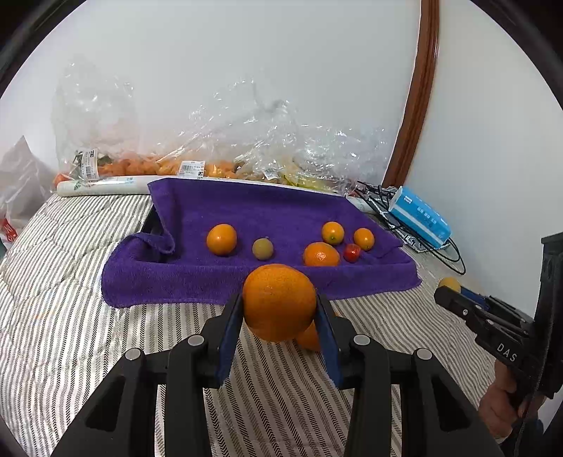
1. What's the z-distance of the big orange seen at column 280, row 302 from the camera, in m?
I'd say 0.103 meters.
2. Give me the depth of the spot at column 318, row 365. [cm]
Maybe 15.6 centimeters.
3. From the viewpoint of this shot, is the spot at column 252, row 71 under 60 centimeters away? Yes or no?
Yes.
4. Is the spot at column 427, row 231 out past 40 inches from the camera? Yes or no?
No.
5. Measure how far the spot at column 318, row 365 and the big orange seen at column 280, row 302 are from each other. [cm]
It's about 9.4 centimeters.
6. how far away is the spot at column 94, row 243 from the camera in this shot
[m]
I'd estimate 0.197 meters.
